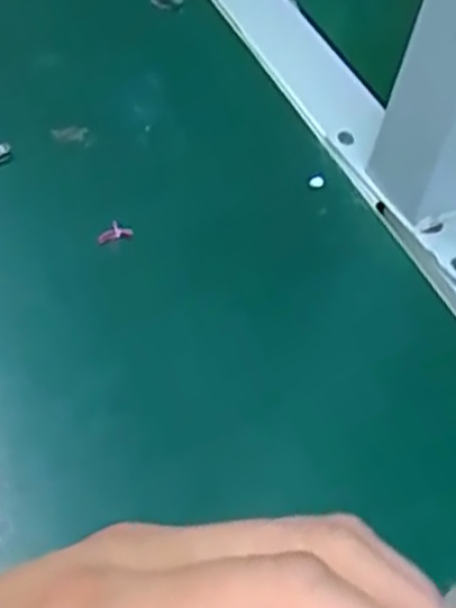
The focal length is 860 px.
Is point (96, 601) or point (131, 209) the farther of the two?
point (131, 209)

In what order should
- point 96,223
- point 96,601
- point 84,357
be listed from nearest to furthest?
point 96,601 → point 84,357 → point 96,223

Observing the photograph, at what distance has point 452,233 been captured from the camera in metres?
0.38

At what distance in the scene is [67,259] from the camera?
0.34 meters

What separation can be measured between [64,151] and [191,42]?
0.349 ft

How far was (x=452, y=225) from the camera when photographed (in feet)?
1.25

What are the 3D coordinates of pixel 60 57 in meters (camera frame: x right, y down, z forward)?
(-0.087, -0.128, 0.433)

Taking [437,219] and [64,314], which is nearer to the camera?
[64,314]

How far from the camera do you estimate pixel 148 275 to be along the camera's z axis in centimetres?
34.7

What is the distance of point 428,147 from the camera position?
13.81 inches

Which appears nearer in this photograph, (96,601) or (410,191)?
(96,601)

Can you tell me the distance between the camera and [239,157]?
39.0cm

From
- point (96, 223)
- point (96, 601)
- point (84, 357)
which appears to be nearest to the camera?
point (96, 601)

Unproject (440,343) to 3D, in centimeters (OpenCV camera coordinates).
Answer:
(8.4, 1.5, 35.3)

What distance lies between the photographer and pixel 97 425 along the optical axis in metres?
0.31

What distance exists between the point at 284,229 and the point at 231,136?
0.06m

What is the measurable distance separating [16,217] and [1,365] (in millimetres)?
73

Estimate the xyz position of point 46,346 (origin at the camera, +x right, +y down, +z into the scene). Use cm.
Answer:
(-6.9, 1.6, 32.3)

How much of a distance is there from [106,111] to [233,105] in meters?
0.06

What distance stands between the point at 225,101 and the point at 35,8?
0.13m

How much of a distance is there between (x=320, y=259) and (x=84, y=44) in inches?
7.10

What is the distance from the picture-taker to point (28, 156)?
382mm

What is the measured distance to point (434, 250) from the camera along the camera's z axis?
0.37 metres
